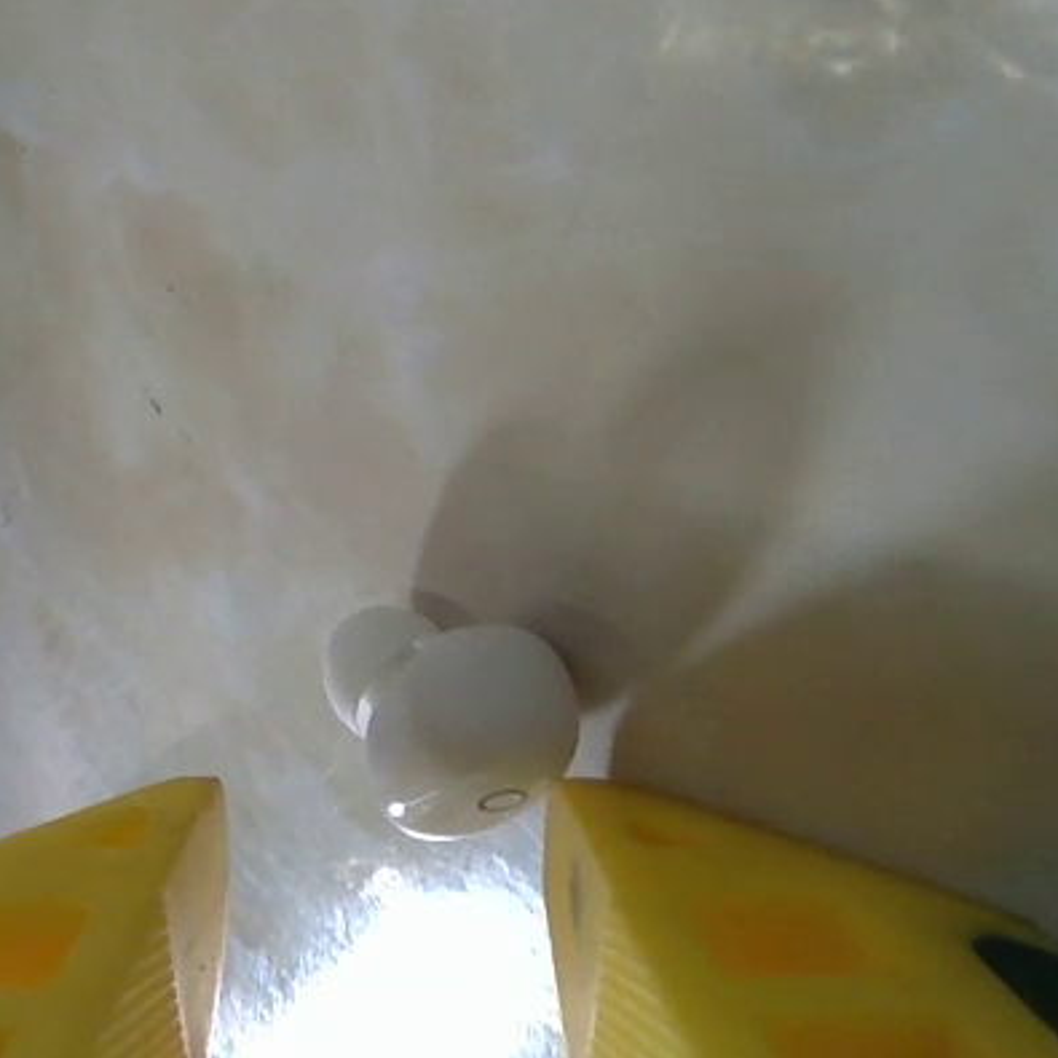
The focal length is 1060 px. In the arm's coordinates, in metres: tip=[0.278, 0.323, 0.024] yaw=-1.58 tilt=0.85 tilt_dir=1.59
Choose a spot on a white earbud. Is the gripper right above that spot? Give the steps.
White earbud: pixel (467, 729)
Spot straight below the gripper: (388, 830)
Error right in the picture ≈ 0.006 m
Error up in the picture ≈ 0.014 m
Picture right, in the arm's axes = (cos(yaw), sin(yaw)) = (cos(-1.58), sin(-1.58)) = (-0.009, -1.000)
Picture up, in the arm's axes = (-sin(yaw), cos(yaw)) = (1.000, -0.009)
Move = error right × picture right + error up × picture up = 0.006 × (-0.009, -1.000) + 0.014 × (1.000, -0.009) = (0.014, -0.006) m
Goal = tip + move = (0.278, 0.323) + (0.014, -0.006) = (0.292, 0.317) m
Distance to move = √(0.014² + (-0.006)²) = 0.015 m
Lined up (within 0.02 m)? 0.015 < 0.02, so yes
